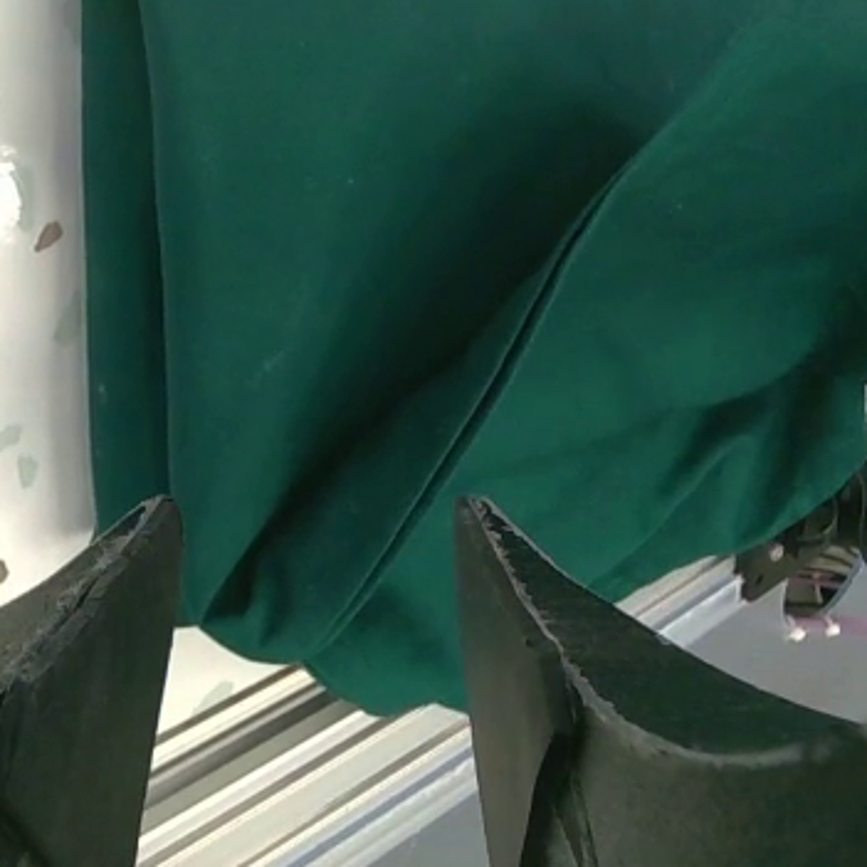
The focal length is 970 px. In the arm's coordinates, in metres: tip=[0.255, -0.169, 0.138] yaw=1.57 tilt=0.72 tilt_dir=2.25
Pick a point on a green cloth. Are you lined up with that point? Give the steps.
Green cloth: pixel (418, 337)
Spot straight below the gripper: (75, 297)
Gap right in the image ≈ 0.075 m
Gap up in the image ≈ -0.015 m
Image right, in the arm's axes = (cos(yaw), sin(yaw)) = (cos(1.57), sin(1.57)) = (0.001, 1.000)
Image up, in the arm's axes = (-sin(yaw), cos(yaw)) = (-1.000, 0.001)
Move = gap right × image right + gap up × image up = 0.075 × (0.001, 1.000) + (-0.015) × (-1.000, 0.001) = (0.015, 0.075) m
New position = tip + move = (0.255, -0.169) + (0.015, 0.075) = (0.270, -0.094) m
Length of the move = √(0.015² + 0.075²) = 0.076 m
Lined up (within 0.02 m)? 0.076 ≥ 0.02, so no
